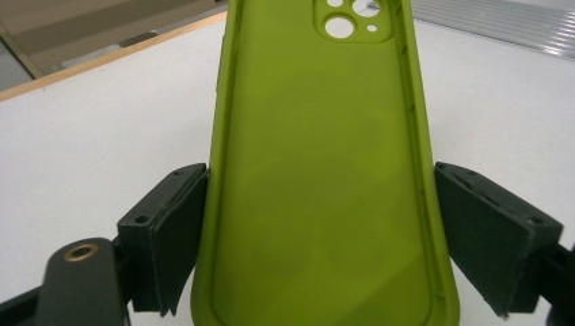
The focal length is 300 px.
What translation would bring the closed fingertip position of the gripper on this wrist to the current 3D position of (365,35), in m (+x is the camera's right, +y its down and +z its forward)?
(0.021, -0.058, 0.002)

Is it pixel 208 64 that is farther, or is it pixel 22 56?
pixel 22 56

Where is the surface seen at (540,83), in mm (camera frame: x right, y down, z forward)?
(188, -59, 218)

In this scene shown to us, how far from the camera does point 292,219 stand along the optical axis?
8.8 centimetres

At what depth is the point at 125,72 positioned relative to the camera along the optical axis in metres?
0.323

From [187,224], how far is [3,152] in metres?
0.271

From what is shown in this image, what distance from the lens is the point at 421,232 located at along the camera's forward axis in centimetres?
8.7

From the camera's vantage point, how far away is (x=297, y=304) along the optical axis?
8.1 centimetres

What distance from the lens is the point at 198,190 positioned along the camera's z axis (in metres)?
0.083

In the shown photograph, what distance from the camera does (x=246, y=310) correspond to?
80 mm

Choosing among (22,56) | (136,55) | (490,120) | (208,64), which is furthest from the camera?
(22,56)

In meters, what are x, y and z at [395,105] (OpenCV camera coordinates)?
(0.037, -0.020, 0.101)

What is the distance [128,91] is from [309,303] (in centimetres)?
28.9

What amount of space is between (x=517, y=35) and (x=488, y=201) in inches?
11.42

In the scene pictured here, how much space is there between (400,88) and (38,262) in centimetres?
20.5

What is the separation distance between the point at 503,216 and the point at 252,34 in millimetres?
101

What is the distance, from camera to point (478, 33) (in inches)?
11.17

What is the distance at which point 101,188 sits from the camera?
0.652 ft

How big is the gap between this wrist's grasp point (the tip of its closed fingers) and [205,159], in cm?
11.5

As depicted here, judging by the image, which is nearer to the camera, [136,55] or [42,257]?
[42,257]

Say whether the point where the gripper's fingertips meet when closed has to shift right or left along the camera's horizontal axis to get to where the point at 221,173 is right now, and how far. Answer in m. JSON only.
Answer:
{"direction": "left", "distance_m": 0.030}

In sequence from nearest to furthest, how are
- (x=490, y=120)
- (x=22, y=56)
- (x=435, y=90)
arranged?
1. (x=490, y=120)
2. (x=435, y=90)
3. (x=22, y=56)

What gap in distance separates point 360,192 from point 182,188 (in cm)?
5.2

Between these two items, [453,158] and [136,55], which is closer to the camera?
[453,158]

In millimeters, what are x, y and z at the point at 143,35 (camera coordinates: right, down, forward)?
(-633, -555, 1276)

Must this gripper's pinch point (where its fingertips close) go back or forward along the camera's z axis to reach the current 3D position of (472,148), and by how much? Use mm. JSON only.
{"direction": "forward", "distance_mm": 69}

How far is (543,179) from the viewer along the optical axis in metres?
0.160
